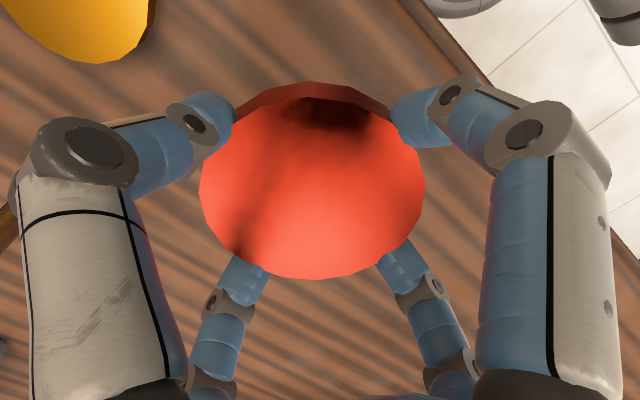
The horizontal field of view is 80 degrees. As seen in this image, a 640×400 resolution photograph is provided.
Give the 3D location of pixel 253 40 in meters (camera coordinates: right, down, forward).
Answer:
(-0.030, -0.073, 0.173)

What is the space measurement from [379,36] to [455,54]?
7.8 cm

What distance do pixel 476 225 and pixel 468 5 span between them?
50.2cm

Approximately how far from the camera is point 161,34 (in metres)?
0.171

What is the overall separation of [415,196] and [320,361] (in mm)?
263

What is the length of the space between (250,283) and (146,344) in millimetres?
87

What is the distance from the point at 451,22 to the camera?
84.2 cm

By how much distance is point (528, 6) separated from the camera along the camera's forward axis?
32.54 inches

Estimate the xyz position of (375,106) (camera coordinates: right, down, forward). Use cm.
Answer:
(1.6, -2.6, 10.6)

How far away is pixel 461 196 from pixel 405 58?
9.4cm

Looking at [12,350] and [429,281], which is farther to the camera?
[12,350]

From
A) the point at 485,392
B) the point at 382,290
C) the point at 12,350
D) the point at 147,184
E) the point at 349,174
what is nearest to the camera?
the point at 485,392

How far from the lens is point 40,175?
56mm

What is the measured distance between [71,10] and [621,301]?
0.397m

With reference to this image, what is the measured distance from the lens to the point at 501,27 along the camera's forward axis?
0.851 m

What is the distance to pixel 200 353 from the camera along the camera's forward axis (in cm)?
11.6

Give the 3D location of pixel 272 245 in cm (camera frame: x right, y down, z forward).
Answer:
(-1.6, 1.5, 12.9)

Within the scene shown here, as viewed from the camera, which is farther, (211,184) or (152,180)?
(211,184)

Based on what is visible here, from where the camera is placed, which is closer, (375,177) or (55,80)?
(375,177)

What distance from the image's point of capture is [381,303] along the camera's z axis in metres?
0.289

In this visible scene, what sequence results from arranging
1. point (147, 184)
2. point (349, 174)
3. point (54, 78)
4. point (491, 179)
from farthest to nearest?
point (491, 179) > point (54, 78) > point (349, 174) > point (147, 184)

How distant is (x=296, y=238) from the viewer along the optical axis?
0.127 metres

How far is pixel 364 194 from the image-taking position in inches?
4.58
